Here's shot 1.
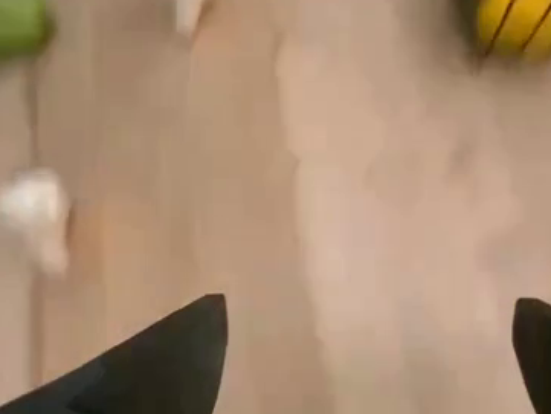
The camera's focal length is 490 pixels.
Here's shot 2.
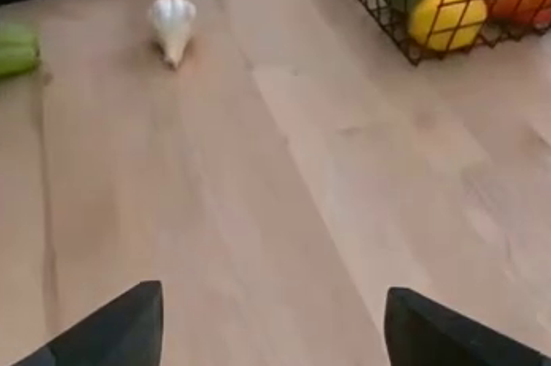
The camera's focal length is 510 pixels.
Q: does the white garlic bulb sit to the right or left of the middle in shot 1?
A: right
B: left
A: B: left
